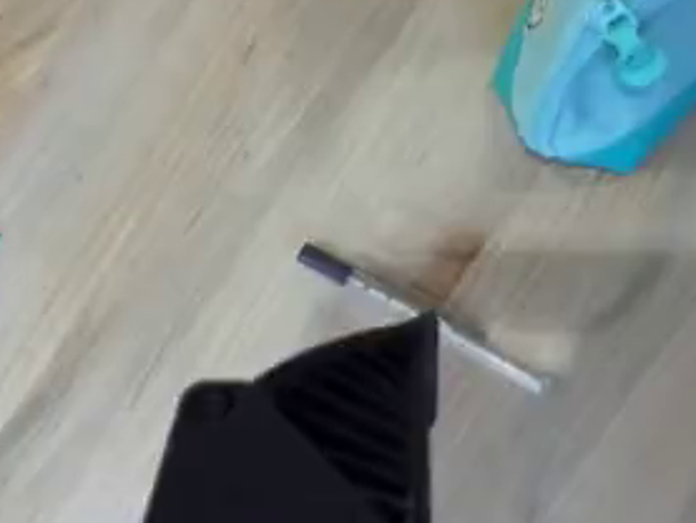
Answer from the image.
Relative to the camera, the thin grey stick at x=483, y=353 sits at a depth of 40.6 centimetres.
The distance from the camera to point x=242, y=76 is 44.5 centimetres.
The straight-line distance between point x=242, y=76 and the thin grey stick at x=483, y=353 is 17.4 centimetres.
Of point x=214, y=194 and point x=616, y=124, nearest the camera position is point x=616, y=124.
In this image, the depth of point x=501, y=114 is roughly 41.7 centimetres.
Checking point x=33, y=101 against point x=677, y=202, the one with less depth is point x=677, y=202.
